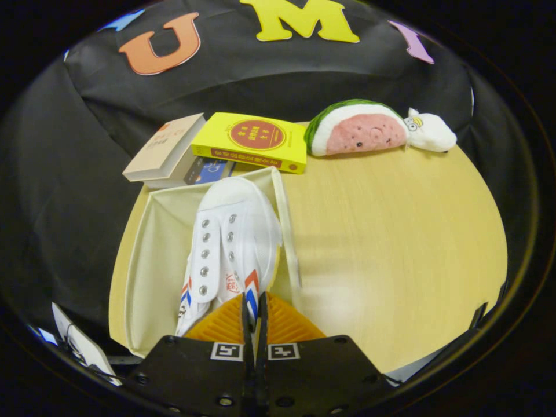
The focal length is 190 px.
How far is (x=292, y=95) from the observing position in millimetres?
535

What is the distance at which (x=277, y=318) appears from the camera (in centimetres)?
9.8

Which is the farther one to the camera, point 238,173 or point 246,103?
point 246,103

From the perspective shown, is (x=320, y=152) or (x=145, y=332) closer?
(x=145, y=332)

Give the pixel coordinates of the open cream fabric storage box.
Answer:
(148,255)

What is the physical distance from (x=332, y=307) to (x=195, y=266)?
0.222 metres

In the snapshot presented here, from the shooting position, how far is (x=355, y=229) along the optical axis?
319 millimetres

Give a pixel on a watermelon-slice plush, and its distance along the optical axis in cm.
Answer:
[357,130], 36.1 cm

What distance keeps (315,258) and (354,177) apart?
22.8 centimetres

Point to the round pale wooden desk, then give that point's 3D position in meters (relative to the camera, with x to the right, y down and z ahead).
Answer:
(394, 243), at (0.216, 0.071, 0.288)

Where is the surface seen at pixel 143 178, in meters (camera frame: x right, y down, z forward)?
(-0.324, -0.087, 0.364)

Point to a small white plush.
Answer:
(429, 133)

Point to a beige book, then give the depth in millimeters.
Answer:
[165, 147], 377 millimeters

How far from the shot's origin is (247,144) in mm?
381

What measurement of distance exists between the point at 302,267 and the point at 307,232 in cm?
7.3

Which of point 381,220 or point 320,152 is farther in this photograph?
point 320,152

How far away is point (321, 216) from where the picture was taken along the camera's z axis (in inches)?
13.58

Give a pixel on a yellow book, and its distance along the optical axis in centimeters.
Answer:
(252, 142), 38.8 centimeters

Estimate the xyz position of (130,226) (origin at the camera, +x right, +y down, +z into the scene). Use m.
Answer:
(-0.418, 0.058, 0.406)

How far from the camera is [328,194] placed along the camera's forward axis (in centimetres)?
37.6

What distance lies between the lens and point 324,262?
0.957 ft

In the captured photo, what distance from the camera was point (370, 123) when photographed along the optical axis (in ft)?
1.149

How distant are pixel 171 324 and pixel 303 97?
778 mm
